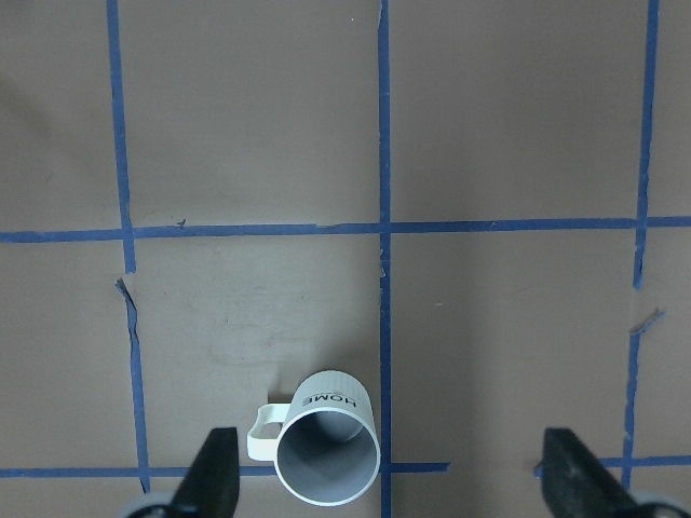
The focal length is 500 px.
How far does the camera sit from the surface at <39, 79>, in m? Just the number.
0.453
Could you estimate how far the surface at <596, 191> is from the camera, in m? Just the number.
0.466
Are the camera and the surface at <240, 283> separated by more than 0.3 metres? Yes or no?
yes
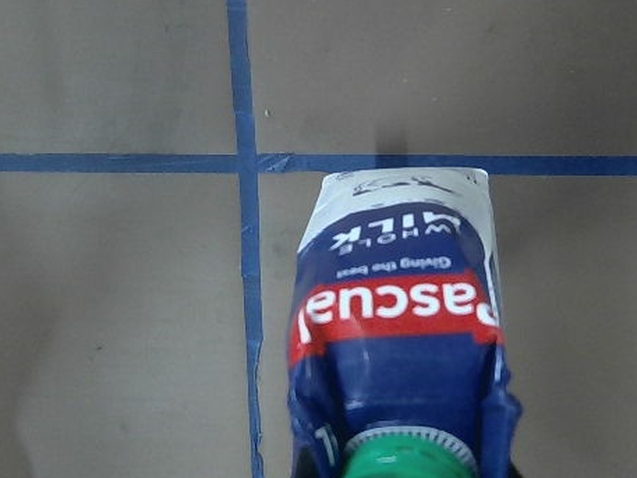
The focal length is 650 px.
How far does the camera sit from the surface at <52, 298>, in m? Just the number.
0.381
Could you estimate how far the surface at <32, 4> is from the camera, in m? Just the number.
0.338
Are the camera and the surface at <533, 41> separated by more than 0.2 metres? Yes or no?
yes
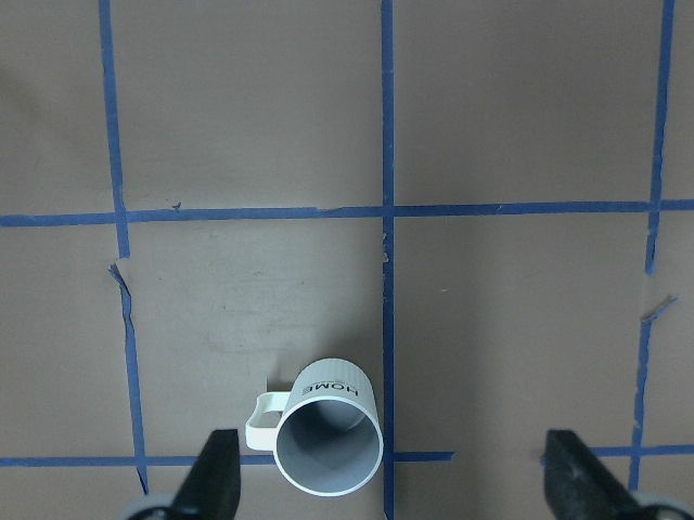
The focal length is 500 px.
How far does the camera sit from the surface at <175, 131>, in m? Just the number.
0.444
Could you estimate how far the surface at <278, 75> is from the camera, in m? Just the number.
0.437
Are the camera and the surface at <582, 482> separated by more than 0.2 metres? Yes or no?
no
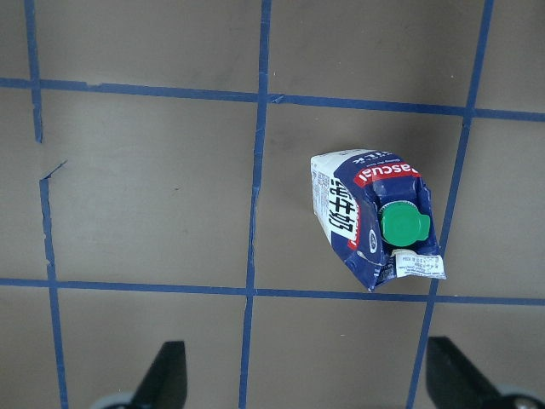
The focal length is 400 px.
How far does the camera sit from the surface at <152, 234>, in m? Just the number.
0.478
Could you estimate how far the surface at <519, 337> is from the camera, in m? Just the number.
0.543
Are the camera and the surface at <280, 62> separated by more than 0.3 metres? Yes or no?
yes
